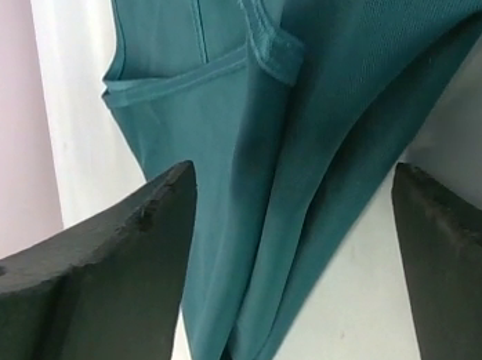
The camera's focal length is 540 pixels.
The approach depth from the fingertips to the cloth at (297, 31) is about 2.7 cm.
